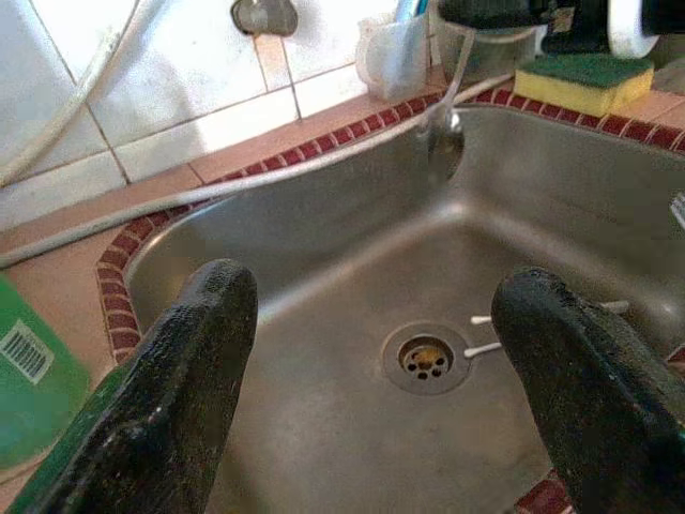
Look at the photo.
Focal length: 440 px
1. Guess how far the sponge at (583, 80) is from the lens. Report lengths in centimeters.
37.7 centimetres
2. How far back from the lens is the point at (632, 253)? Report lengths in centimeters.
40.0 centimetres
3. how much behind the point at (115, 324) is the point at (598, 191)
Report lengths in centimeters.
13.5 centimetres
